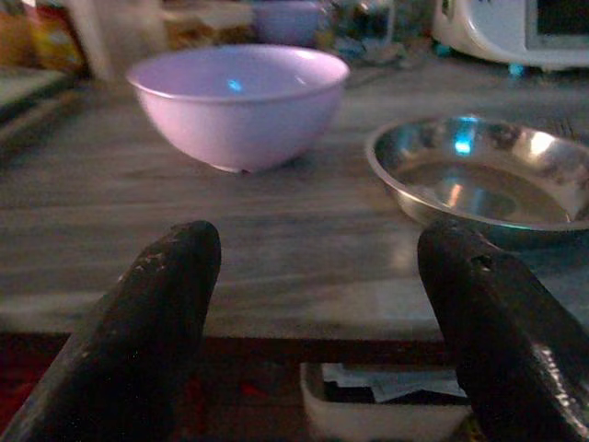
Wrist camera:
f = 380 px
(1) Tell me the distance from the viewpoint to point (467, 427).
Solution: 66.1 cm.
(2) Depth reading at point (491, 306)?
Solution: 6.5 cm.
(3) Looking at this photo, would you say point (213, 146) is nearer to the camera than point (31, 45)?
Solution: Yes.
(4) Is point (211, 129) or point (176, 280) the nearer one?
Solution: Point (176, 280).
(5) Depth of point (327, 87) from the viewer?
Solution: 21.3 cm.
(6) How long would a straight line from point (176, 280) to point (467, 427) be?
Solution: 76.2 cm.
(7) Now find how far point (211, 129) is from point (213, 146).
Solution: 1.3 cm.
